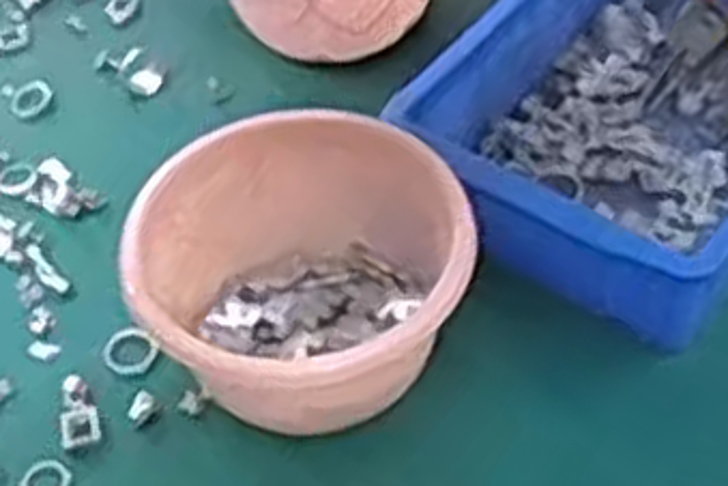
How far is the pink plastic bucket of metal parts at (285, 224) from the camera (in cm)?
68.3
